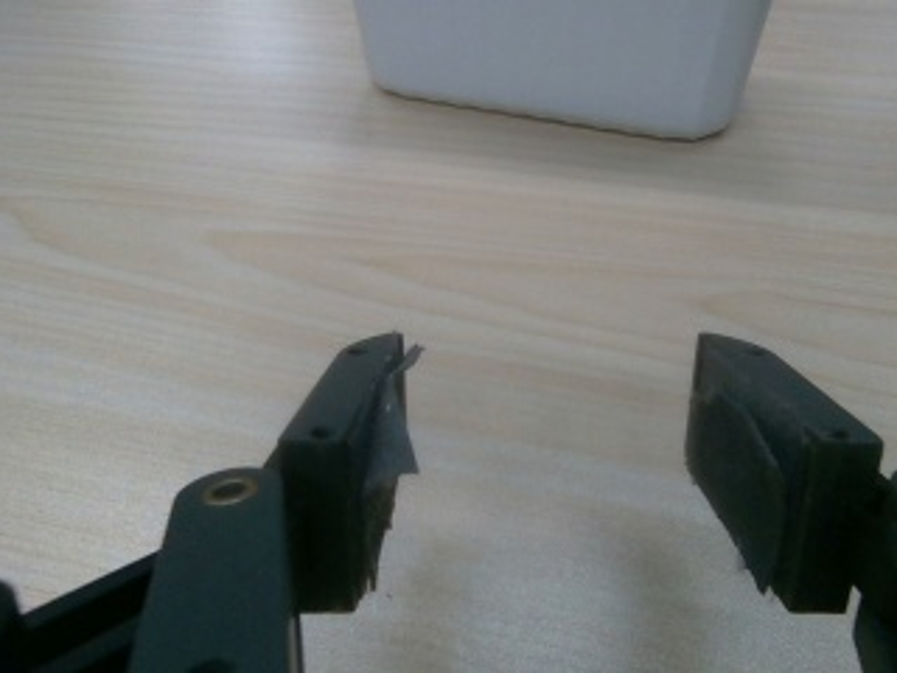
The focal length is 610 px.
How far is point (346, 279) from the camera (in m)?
0.17
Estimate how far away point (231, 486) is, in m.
0.07
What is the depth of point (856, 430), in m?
0.07
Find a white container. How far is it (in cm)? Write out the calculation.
Position in the image: (632, 65)
Opposite edges: (371, 68), (749, 68)
Apparent span = 749 − 371 = 378 px
Physical span ≈ 13.7 cm
Distance = focal length × physical span ÷ apparent span = 610 × 13.7 ÷ 378 = 22.1 cm
